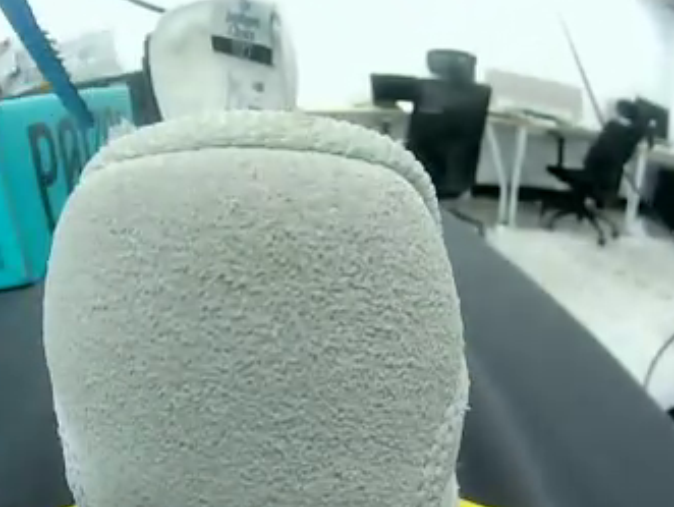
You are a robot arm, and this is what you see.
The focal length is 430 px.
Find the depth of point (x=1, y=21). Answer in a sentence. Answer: Along the camera's viewing axis, point (x=1, y=21) is 224.9cm out.
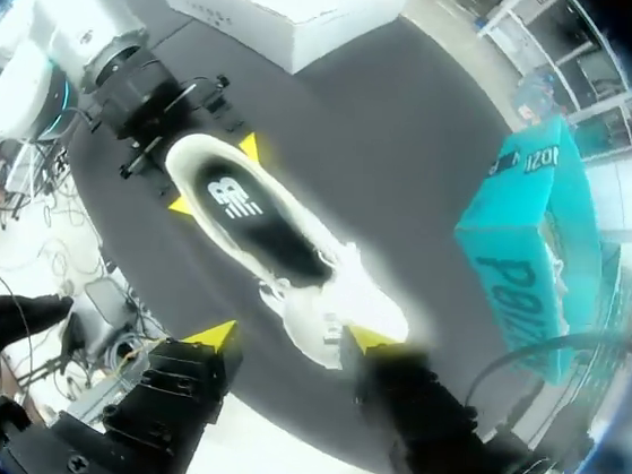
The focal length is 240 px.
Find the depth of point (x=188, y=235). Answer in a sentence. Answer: Along the camera's viewing axis, point (x=188, y=235) is 26.5cm out.
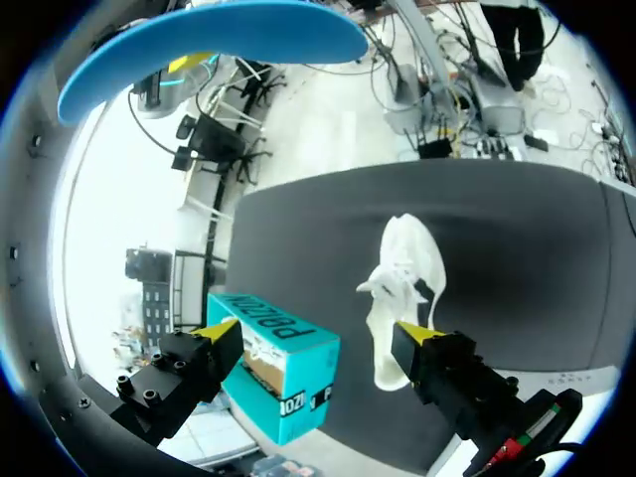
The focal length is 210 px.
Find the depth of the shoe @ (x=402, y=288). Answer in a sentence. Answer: Along the camera's viewing axis, the shoe @ (x=402, y=288) is 26.7cm out.
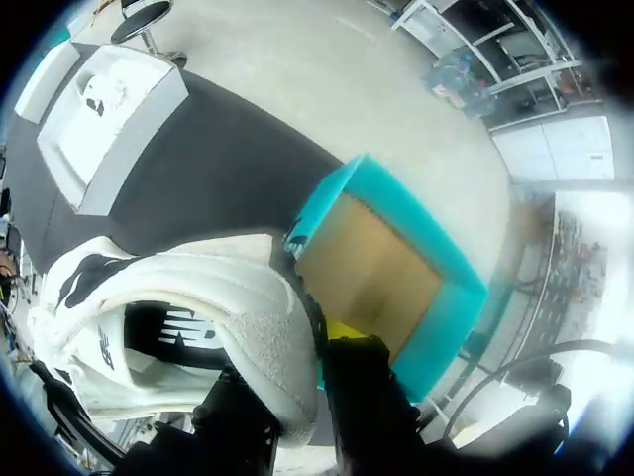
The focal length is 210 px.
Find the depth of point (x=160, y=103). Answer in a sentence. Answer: Along the camera's viewing axis, point (x=160, y=103) is 23.4cm out.
